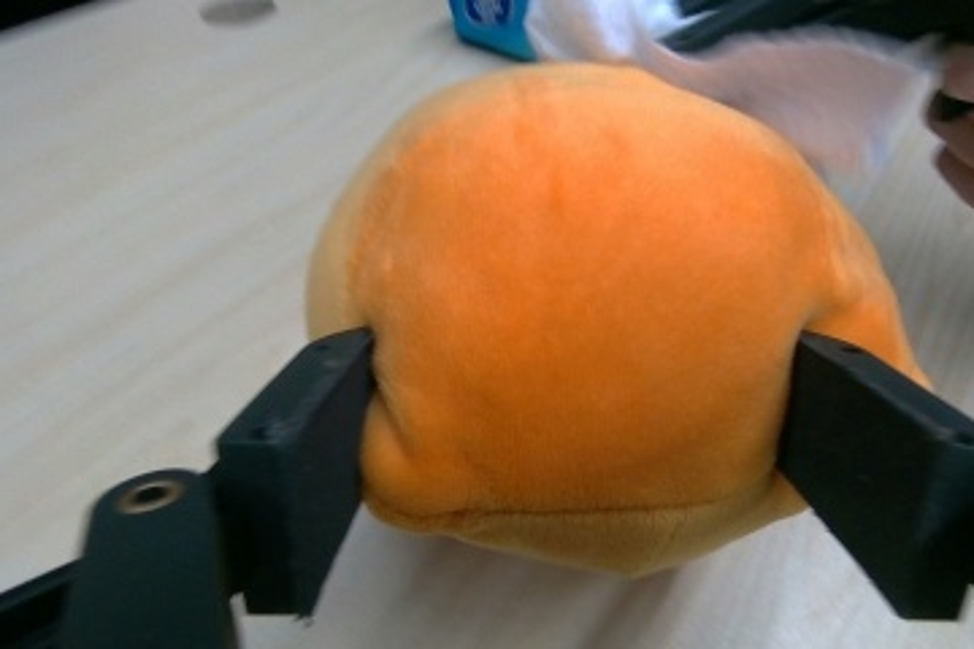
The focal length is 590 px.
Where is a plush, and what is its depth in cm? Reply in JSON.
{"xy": [588, 312], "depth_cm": 8.2}
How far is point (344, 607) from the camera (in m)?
0.159
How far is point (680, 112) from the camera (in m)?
0.088
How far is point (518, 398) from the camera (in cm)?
8.3
